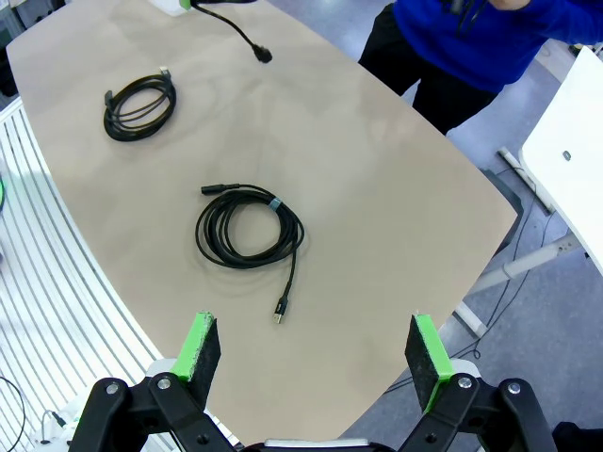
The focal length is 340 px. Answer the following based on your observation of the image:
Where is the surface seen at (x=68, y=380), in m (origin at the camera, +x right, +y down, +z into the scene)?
(-0.435, 0.277, 0.486)

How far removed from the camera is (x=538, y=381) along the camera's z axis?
4.331 ft

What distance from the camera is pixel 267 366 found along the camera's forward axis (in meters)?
0.420

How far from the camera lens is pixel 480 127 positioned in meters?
1.837

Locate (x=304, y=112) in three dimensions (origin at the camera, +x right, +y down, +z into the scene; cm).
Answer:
(0.5, -20.9, 56.9)

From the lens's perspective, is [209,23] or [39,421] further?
[209,23]

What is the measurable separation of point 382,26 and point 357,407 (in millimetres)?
838

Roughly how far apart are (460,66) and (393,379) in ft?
2.178

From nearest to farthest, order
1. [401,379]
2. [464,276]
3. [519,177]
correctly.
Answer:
1. [464,276]
2. [401,379]
3. [519,177]

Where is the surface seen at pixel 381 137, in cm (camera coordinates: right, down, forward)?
(13.8, -16.5, 57.0)

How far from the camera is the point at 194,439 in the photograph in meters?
0.068

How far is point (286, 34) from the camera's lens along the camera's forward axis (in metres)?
0.645

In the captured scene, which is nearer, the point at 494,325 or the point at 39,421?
the point at 39,421

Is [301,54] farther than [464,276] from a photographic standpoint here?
Yes

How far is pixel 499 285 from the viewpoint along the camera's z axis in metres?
1.480

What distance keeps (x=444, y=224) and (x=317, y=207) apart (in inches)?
8.36

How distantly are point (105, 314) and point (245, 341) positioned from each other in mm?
306

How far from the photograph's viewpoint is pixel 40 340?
50.2 cm

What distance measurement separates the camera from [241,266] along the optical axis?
45.0cm

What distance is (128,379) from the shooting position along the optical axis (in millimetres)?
507

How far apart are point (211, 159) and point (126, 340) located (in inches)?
13.72

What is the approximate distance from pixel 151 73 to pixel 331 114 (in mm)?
359

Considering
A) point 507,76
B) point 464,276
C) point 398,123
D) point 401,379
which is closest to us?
point 464,276
